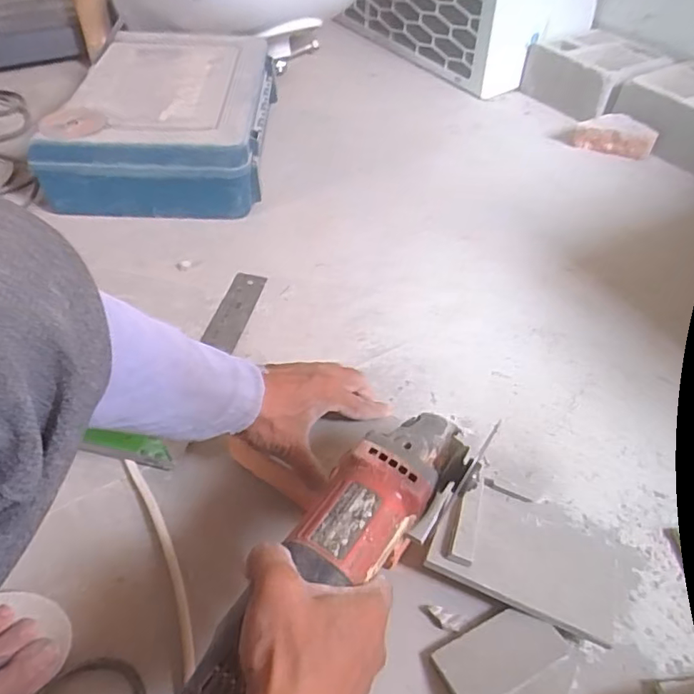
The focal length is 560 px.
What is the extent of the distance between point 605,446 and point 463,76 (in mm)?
923

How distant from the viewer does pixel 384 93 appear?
118.6 cm

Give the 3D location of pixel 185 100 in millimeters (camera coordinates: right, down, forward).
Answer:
(-242, -370, 847)

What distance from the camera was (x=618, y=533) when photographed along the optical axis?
52.4cm

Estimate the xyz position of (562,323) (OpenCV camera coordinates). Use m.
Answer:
(0.275, -0.030, 0.724)

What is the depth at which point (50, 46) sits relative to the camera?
115.1cm

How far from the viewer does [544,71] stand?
1.191 meters

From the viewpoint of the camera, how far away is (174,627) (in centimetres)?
46.2

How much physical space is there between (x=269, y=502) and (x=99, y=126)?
0.579 meters

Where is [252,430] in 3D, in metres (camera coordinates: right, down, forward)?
(-0.077, 0.067, 0.457)

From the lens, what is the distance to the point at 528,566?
1.571 ft

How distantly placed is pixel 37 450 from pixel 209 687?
187 millimetres

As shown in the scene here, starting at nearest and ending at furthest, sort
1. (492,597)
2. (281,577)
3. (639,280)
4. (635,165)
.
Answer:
(281,577), (492,597), (639,280), (635,165)

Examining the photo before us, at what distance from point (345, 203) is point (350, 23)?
777 mm

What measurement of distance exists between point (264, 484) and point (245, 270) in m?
0.325

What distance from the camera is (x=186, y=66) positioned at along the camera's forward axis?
2.998 ft

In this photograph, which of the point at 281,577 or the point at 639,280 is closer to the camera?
the point at 281,577

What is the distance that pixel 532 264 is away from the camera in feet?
2.621

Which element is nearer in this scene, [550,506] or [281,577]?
[281,577]

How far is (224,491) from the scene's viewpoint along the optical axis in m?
0.531

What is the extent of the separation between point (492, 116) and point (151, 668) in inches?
43.02

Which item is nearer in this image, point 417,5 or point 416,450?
point 416,450

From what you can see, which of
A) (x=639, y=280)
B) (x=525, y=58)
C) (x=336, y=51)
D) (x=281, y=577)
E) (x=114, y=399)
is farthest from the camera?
(x=336, y=51)
